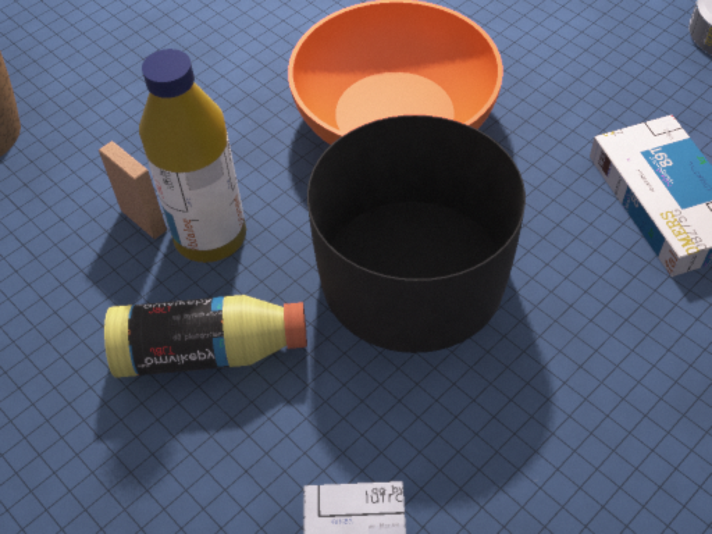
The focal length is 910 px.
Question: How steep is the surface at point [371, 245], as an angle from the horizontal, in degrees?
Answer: ~0°

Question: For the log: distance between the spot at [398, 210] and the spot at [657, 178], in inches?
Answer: ~7.6in

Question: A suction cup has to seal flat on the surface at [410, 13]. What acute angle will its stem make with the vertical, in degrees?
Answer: ~80°

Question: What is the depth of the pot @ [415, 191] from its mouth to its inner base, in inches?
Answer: ~3.5in

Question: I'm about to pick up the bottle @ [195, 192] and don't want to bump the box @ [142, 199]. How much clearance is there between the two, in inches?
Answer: ~0.2in

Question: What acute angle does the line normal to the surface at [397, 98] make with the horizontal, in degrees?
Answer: ~90°

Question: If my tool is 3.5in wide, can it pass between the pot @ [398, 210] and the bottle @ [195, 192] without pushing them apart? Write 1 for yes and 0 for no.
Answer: 0

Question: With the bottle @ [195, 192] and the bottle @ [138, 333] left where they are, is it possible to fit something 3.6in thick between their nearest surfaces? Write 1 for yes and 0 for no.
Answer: 0

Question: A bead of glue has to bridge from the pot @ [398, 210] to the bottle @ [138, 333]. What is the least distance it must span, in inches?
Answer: ~0.7in

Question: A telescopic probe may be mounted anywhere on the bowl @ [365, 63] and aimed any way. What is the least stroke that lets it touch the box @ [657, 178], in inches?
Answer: ~3.2in

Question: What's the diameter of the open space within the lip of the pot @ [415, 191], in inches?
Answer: ~5.5in

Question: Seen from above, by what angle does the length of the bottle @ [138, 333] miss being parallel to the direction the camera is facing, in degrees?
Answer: ~87°

